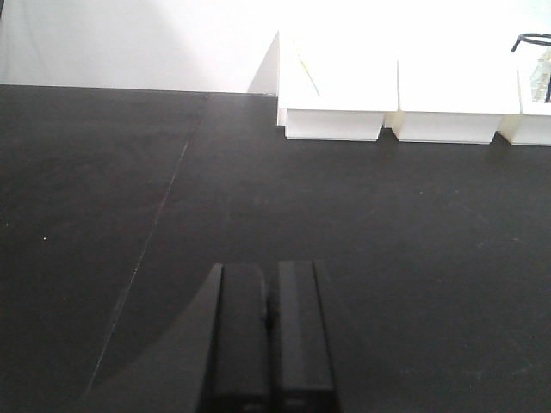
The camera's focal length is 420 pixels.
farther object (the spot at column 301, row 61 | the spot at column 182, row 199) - the spot at column 301, row 61
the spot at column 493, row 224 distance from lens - 16.9 inches
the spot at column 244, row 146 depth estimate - 22.6 inches
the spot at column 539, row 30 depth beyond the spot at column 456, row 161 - 6.7 inches
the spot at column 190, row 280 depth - 13.8 inches
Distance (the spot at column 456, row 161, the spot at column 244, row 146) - 10.8 inches
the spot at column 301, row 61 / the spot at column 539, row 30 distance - 17.0 inches
